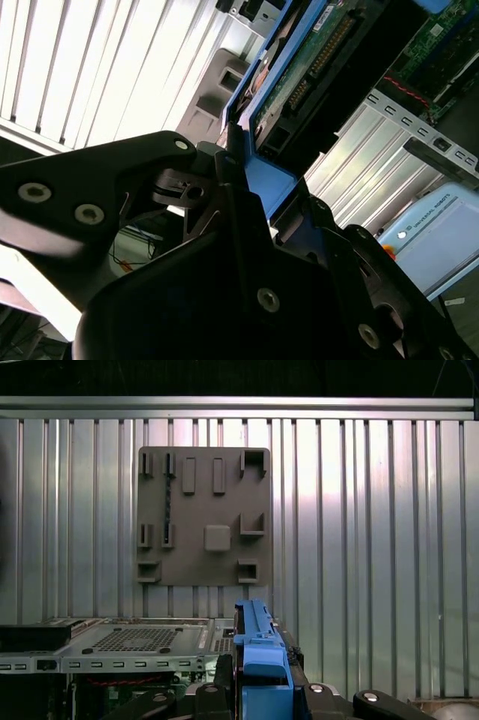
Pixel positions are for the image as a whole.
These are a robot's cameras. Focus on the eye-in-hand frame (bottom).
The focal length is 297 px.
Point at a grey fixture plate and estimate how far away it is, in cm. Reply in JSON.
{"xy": [199, 503], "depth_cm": 45.8}
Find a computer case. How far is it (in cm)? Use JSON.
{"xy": [135, 640], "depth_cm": 34.4}
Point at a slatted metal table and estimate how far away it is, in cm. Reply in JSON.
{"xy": [359, 548], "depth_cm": 47.4}
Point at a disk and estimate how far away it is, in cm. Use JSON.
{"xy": [258, 640], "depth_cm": 13.6}
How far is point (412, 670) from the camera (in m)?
0.474
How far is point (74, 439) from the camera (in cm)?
46.7
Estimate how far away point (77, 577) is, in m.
0.462
